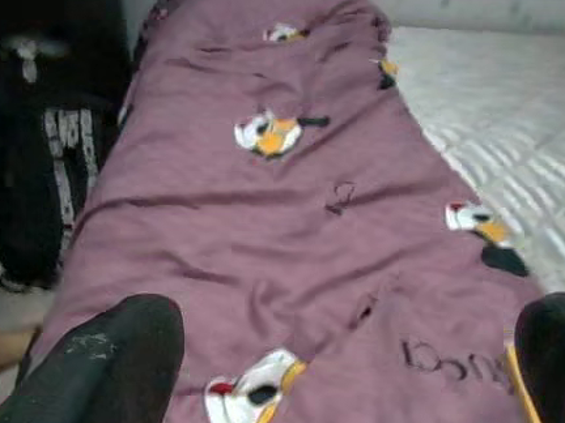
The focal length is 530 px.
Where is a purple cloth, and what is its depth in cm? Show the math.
Location: (319, 252)
Endpoints: (59, 291), (538, 291)
Size in pixels = 538 - 59 = 479 px
Actual size: about 42.9 cm
Distance = focal length * actual size / size in pixels = 530 * 42.9 / 479 = 47.5 cm
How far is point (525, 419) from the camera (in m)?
0.345
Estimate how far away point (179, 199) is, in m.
0.559
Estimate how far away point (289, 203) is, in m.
0.562
